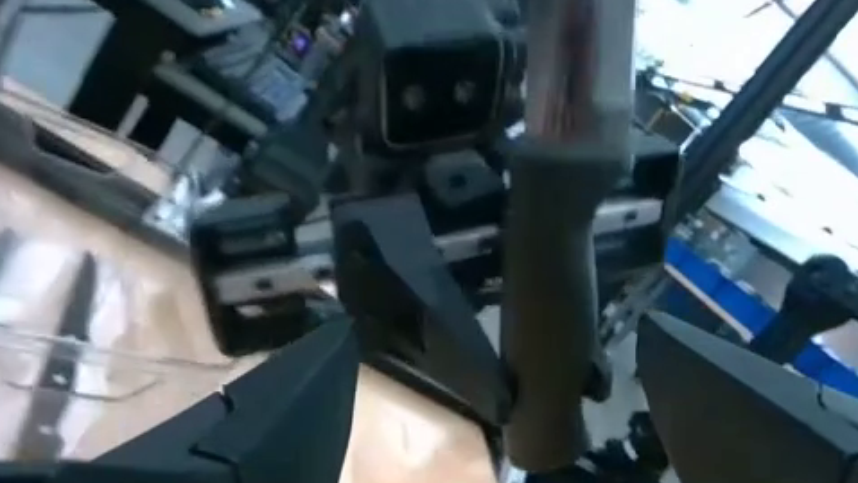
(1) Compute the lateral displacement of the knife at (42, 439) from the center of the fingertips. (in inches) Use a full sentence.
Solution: The left/right gap between the gripper fingers and the knife at (42, 439) measures 8.5 in to the left.
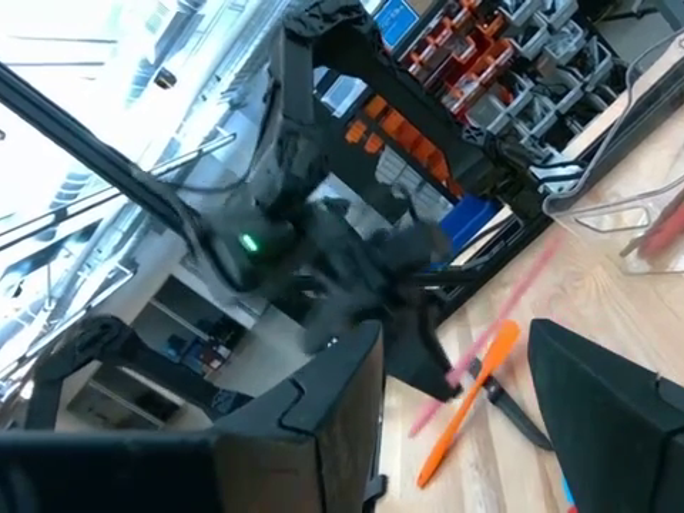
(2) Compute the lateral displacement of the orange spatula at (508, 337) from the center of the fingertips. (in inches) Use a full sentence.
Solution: The left/right gap between the gripper fingers and the orange spatula at (508, 337) measures 4.0 in to the right.
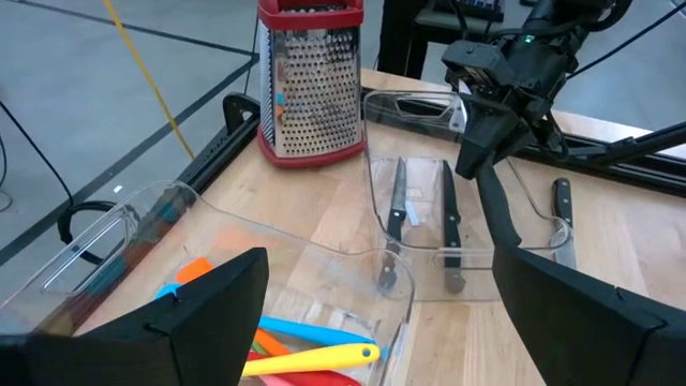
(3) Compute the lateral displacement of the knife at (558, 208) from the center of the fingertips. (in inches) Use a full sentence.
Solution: The left/right gap between the gripper fingers and the knife at (558, 208) measures 10.4 in to the right.
